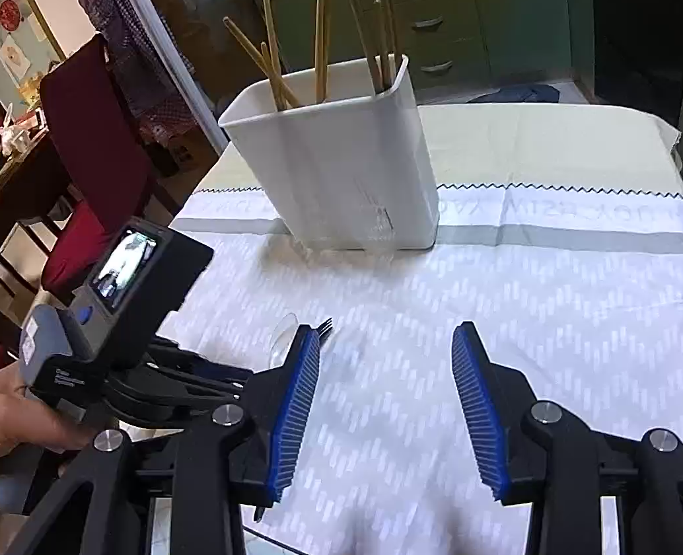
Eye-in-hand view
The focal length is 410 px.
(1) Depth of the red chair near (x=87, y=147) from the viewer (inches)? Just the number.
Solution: 39.2
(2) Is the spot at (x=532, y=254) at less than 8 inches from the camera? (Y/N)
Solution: N
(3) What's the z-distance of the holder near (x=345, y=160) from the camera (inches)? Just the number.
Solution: 10.9
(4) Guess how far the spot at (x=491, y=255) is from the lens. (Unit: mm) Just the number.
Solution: 317
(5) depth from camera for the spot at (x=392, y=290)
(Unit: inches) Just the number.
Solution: 13.1
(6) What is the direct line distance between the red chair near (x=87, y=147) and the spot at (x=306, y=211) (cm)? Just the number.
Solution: 103.1
